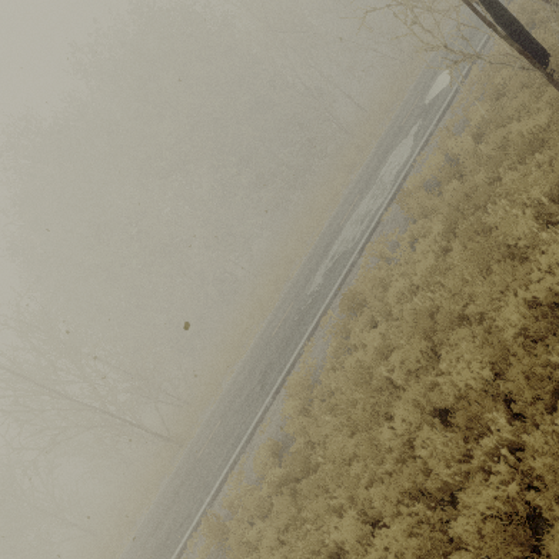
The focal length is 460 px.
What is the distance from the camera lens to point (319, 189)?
3036cm

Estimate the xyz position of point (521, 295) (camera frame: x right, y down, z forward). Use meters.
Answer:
(2.96, 0.19, 5.24)

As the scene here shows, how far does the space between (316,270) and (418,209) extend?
258 inches

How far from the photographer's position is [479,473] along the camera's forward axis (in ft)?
15.4

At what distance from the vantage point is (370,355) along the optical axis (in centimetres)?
820

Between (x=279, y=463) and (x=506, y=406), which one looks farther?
(x=279, y=463)

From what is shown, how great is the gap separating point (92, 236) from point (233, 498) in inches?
885

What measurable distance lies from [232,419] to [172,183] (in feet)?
73.3

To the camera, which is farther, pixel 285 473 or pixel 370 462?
pixel 285 473

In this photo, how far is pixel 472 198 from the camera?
845 cm

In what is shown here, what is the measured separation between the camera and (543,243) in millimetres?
5800

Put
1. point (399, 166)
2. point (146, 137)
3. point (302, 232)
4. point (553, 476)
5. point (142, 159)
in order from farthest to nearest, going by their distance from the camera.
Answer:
point (146, 137)
point (142, 159)
point (302, 232)
point (399, 166)
point (553, 476)

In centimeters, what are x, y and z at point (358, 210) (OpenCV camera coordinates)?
(292, -245, 1653)

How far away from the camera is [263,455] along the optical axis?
33.5 ft

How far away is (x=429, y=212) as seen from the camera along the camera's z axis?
412 inches

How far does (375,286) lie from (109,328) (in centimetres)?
2986

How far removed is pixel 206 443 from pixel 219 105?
24216 millimetres

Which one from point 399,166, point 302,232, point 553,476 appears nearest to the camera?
point 553,476

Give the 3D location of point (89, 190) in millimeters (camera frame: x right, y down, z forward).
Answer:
(-11911, -5549, 32002)

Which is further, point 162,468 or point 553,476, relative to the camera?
point 162,468

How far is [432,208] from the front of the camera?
1016 cm

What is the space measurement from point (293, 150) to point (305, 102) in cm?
356
